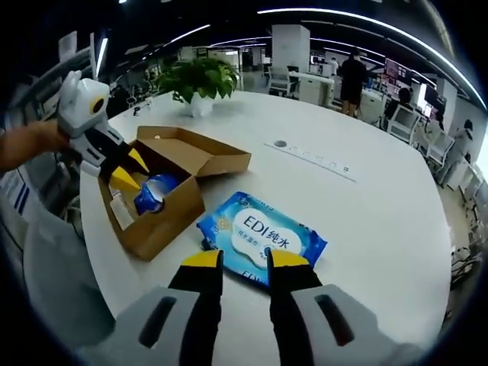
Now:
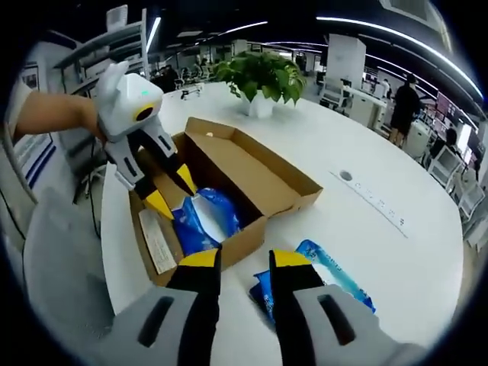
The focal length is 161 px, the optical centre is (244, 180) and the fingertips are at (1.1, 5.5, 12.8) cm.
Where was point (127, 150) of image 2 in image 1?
[88, 143]
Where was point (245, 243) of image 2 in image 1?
[185, 200]
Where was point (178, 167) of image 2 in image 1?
[128, 151]
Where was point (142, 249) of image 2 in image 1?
[113, 221]
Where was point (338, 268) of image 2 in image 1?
[270, 208]
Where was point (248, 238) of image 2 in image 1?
[184, 194]
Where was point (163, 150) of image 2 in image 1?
[114, 141]
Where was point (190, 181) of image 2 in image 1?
[140, 160]
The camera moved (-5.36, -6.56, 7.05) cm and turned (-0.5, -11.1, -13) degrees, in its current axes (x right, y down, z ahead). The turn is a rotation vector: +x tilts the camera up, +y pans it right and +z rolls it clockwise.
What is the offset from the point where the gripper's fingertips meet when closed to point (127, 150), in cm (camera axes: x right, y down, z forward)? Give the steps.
Match in image 1: (88, 143)
Lens distortion: too large to triangulate
Depth ≈ 15.7 cm
Right of the camera ≈ -14.3 cm
Down from the camera ≈ -3.6 cm
From the fingertips = (right, down, depth) - fingertips = (-14.3, -3.6, 15.7) - (1.1, 5.5, 12.8) = (-15.4, -9.1, 2.9) cm
Is that point where the fingertips would close? no
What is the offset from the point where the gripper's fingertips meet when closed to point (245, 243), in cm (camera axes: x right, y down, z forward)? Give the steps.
Match in image 1: (185, 200)
Lens distortion: small
Corrected for the turn = (185, 200) rotated by (0.5, 11.1, 13) degrees = (216, 188)
Disparity in y = 188 - 243 = -55 px
Pixels from centre = 188 - 180 = 8 px
Depth = (focal length · move down - pixels from centre · move ahead) / disparity = (161 · (-6.56) - 8 · 7.05) / (-55) = (-1056.16 - 56.4) / (-55) = -1112.56 / (-55) = 20.2 cm
Right of the camera ≈ 0.2 cm
Down from the camera ≈ 8.4 cm
From the fingertips = (right, down, depth) - fingertips = (0.2, 8.4, 20.2) - (1.1, 5.5, 12.8) = (-0.9, 2.9, 7.4) cm
Is that point where the fingertips would close? no
